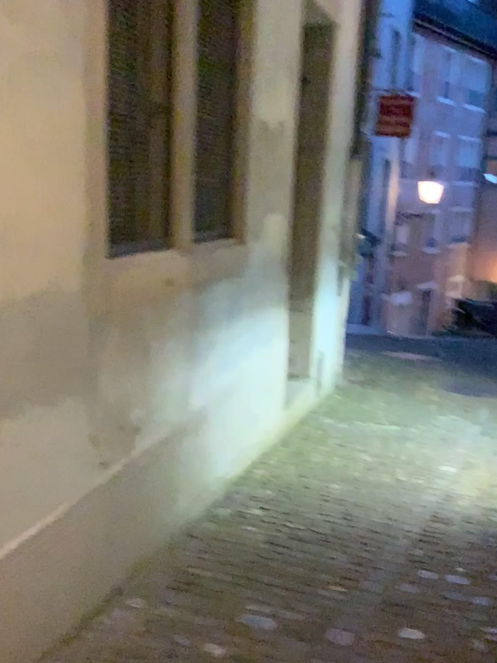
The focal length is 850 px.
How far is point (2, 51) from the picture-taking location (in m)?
1.85

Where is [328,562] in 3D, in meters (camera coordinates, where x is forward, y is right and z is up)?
(3.12, 0.30, -0.85)

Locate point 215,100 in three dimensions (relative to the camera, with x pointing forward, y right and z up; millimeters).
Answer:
(3555, -137, 945)

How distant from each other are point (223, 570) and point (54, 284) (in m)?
1.32

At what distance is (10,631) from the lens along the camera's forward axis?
2.04 meters

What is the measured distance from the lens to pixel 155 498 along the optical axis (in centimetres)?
305

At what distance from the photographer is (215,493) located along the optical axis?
384 cm

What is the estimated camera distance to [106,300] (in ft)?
8.33

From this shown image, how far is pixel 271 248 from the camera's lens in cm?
469

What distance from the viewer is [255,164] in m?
4.20

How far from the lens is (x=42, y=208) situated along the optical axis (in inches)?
82.2

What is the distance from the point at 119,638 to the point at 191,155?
180cm

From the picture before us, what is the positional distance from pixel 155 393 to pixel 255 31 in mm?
1963

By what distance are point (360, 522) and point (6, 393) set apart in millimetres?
2043

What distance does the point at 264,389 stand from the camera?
474 cm

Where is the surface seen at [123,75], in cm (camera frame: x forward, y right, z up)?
(266, -39, 78)
